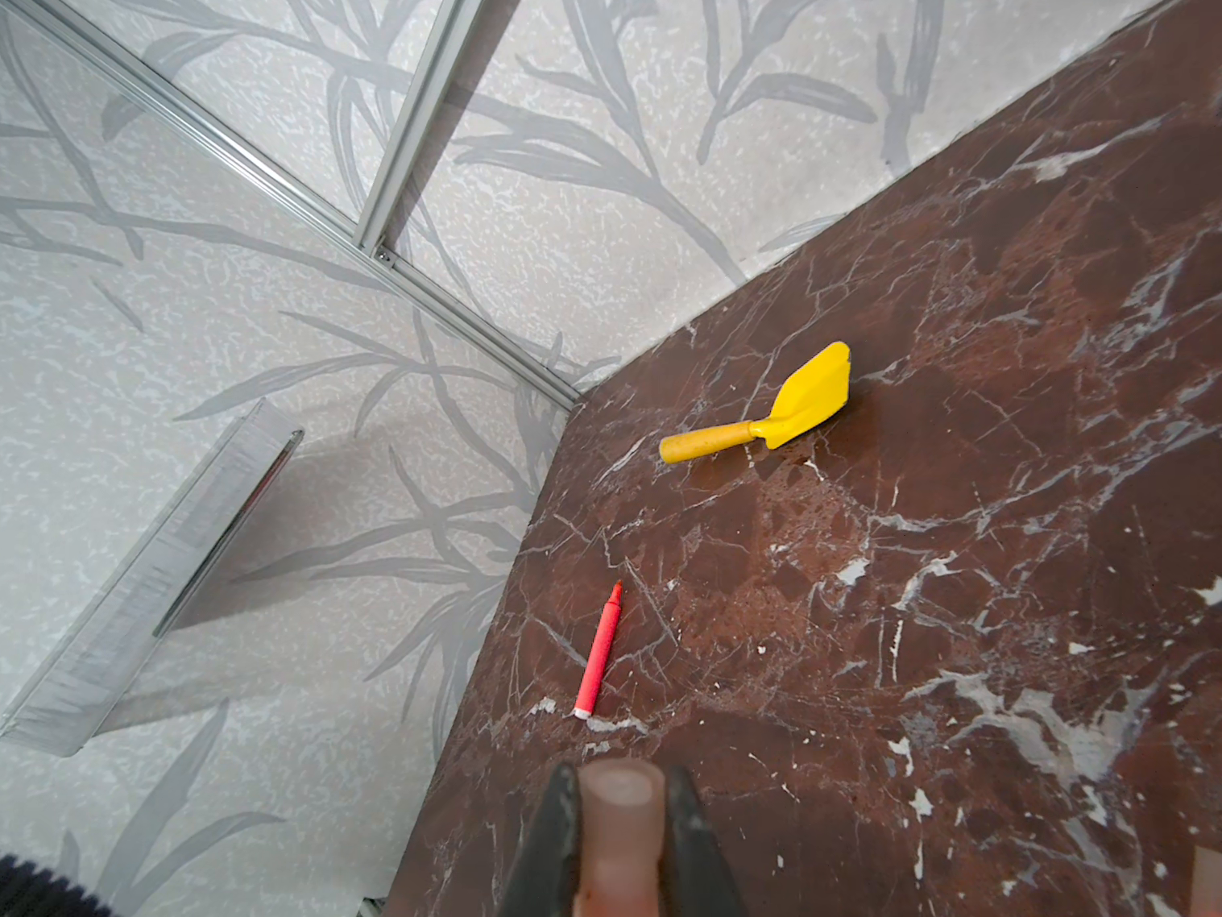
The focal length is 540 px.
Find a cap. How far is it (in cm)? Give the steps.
Position in the image: (621, 853)
Opposite edges: (580, 857), (661, 859)
Apparent size = sqrt((661 - 580)^2 + (859 - 857)^2) = 81 px
Actual size ≈ 1.1 cm
Distance from the camera = focal length * actual size / apparent size = 540 * 1.1 / 81 = 7.3 cm
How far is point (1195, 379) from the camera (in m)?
0.249
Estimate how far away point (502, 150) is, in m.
0.648
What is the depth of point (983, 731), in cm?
24.8
